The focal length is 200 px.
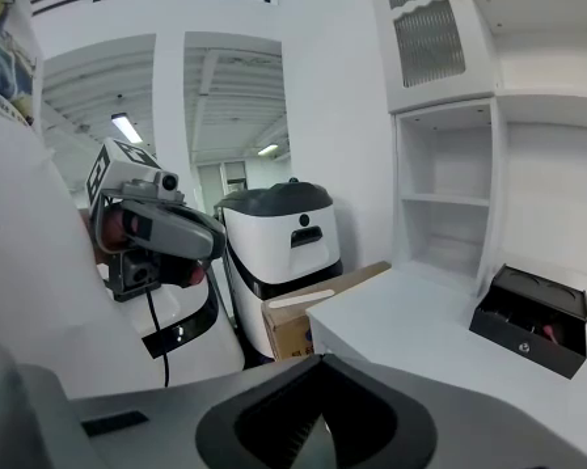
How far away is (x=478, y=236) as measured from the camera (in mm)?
519

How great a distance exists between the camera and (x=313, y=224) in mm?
900

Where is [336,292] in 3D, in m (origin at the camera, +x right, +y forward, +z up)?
(0.150, 0.673, -0.207)

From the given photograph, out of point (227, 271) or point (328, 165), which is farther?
point (328, 165)

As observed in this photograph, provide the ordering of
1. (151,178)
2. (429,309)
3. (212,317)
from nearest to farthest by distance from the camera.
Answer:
1. (151,178)
2. (429,309)
3. (212,317)

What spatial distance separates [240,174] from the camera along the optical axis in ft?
16.948

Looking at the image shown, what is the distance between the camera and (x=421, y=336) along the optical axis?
31.3cm

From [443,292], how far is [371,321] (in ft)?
0.813

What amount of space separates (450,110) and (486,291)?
0.504 m

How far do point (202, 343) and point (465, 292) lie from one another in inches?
37.47

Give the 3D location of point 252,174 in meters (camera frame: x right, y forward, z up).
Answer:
(-1.066, 5.115, 1.529)

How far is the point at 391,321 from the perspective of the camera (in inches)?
14.89

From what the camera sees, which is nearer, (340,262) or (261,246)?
(261,246)

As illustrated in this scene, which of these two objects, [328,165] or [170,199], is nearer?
[170,199]

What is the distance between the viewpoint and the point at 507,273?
33.5cm

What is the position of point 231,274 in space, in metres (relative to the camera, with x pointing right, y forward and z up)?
(-0.326, 1.011, -0.200)

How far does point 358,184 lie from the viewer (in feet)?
3.347

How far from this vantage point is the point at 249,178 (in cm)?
507.4

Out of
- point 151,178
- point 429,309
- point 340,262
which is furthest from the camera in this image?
point 340,262

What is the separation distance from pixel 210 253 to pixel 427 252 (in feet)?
2.643

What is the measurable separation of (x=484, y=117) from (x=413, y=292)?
0.536 meters

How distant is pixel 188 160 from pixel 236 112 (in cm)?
254.5

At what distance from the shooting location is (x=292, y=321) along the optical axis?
578 mm
